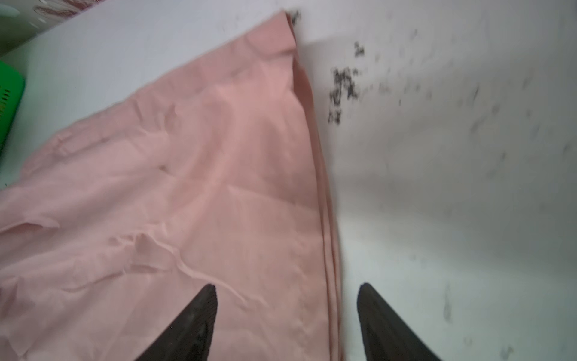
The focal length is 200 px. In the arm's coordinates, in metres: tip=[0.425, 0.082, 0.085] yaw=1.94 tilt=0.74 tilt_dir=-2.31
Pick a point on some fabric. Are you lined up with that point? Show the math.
Fabric: pixel (173, 196)
Going straight down, the gripper lands at: (318, 263)
Offset right in the picture: about -0.128 m
Offset up in the picture: about 0.051 m
Picture right, in the arm's axes = (cos(yaw), sin(yaw)) = (cos(1.94), sin(1.94)) = (-0.361, 0.933)
Picture up, in the arm's axes = (-sin(yaw), cos(yaw)) = (-0.933, -0.361)
Move = offset right * picture right + offset up * picture up = -0.128 * (-0.361, 0.933) + 0.051 * (-0.933, -0.361) = (-0.001, -0.138) m
Goal = tip + move = (0.425, 0.082) + (-0.001, -0.138) = (0.424, -0.056) m
Distance to move = sqrt((-0.001)^2 + (-0.138)^2) = 0.138 m
Lined up (within 0.02 m)? 0.138 >= 0.02, so no
